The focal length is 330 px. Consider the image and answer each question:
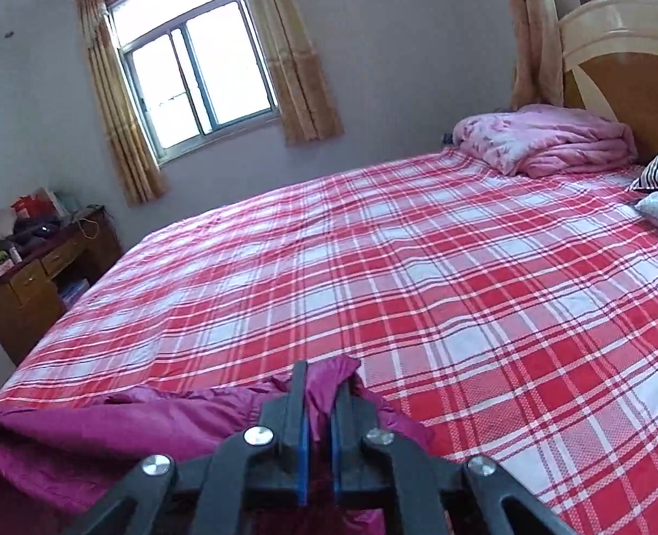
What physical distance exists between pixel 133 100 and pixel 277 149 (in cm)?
116.0

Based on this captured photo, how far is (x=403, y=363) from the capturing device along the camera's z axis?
1.118 feet

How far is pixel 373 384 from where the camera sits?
0.32 metres

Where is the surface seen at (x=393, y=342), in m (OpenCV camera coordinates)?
(0.075, 0.086, 0.374)

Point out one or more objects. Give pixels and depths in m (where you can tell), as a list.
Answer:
- wooden headboard (651, 58)
- folded pink quilt (548, 139): 0.719 m

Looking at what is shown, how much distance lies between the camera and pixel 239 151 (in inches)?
82.03

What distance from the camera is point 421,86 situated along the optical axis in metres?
1.86

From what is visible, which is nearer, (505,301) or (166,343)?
(505,301)

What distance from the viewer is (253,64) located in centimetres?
190.4

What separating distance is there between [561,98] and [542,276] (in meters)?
1.10

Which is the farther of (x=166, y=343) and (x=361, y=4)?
(x=361, y=4)

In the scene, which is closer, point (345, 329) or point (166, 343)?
point (345, 329)

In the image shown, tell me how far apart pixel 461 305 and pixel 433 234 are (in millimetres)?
223

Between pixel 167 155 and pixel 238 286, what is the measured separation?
6.517ft

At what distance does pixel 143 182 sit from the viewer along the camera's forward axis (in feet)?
6.63

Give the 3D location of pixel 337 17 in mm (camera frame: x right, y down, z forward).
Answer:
(76, -1597, 1675)

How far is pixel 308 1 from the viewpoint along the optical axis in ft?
5.33

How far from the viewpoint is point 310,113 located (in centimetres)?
187.1
